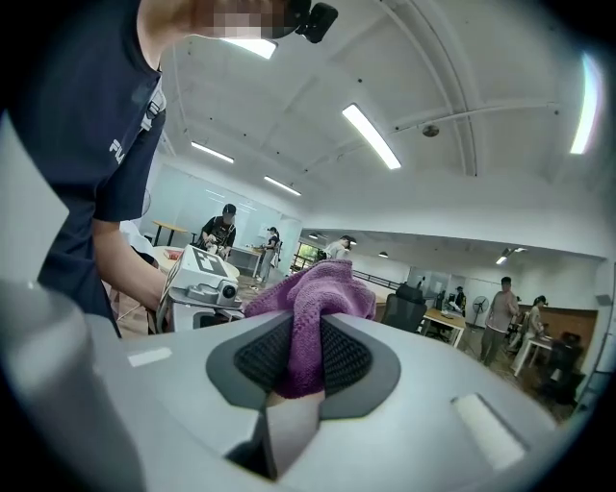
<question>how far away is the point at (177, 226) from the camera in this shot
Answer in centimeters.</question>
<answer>The point at (177, 226) sits about 357.5 cm away.</answer>
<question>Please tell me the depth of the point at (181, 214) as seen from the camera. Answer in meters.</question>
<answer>3.622 m, roughly.</answer>
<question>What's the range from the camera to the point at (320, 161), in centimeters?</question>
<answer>Its depth is about 372.9 cm.</answer>
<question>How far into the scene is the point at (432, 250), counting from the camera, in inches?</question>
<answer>Around 148.0 in.</answer>
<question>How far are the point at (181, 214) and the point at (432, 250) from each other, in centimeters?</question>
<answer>My estimate is 793.2 cm.</answer>
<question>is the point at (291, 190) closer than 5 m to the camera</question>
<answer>yes</answer>
